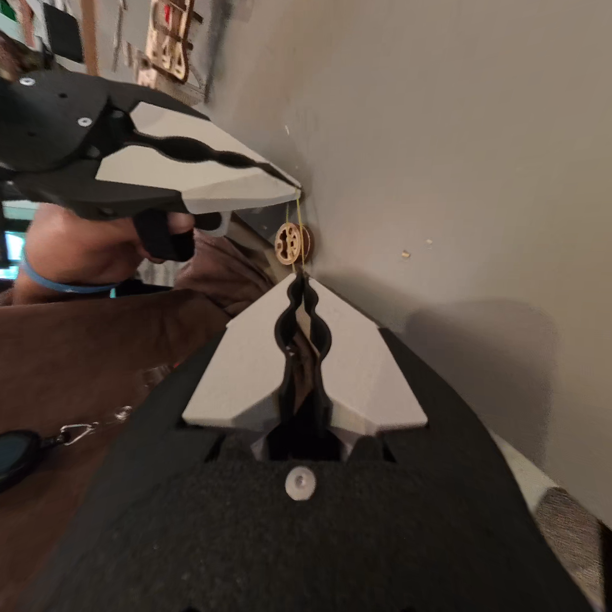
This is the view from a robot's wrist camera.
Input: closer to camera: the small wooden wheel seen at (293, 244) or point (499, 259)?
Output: Point (499, 259).
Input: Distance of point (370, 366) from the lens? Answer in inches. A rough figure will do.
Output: 3 inches.
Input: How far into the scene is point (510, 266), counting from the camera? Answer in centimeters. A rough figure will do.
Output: 9 centimeters.
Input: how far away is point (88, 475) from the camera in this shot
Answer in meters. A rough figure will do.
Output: 0.15 meters.
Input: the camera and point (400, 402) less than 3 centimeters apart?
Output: No.
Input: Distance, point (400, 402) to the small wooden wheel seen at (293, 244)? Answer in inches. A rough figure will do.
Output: 5 inches.
